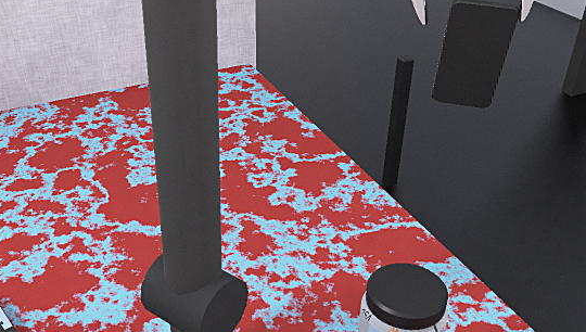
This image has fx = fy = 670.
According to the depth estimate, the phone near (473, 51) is 0.827m from the camera.
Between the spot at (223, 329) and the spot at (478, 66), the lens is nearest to the spot at (223, 329).
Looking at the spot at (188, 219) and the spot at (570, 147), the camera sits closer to the spot at (188, 219).
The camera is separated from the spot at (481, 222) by 2.102m.
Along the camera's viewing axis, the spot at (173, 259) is 0.463m out.
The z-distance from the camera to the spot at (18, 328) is 0.598m.
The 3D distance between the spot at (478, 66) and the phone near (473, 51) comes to 0.024m.
